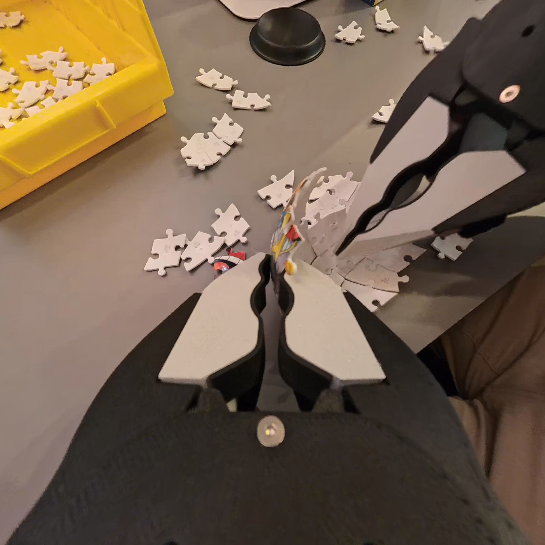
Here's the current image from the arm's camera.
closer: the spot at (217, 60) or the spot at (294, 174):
The spot at (294, 174).
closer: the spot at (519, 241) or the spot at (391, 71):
The spot at (519, 241).
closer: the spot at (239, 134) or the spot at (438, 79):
The spot at (438, 79).
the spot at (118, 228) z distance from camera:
20 cm.
